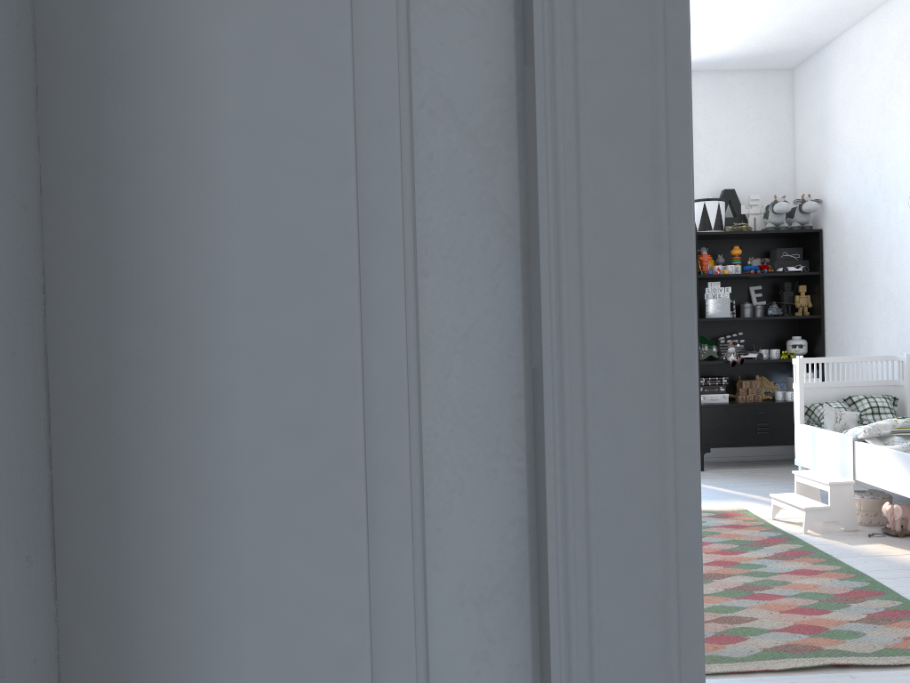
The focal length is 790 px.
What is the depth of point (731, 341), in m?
5.77
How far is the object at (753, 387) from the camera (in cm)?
577.6
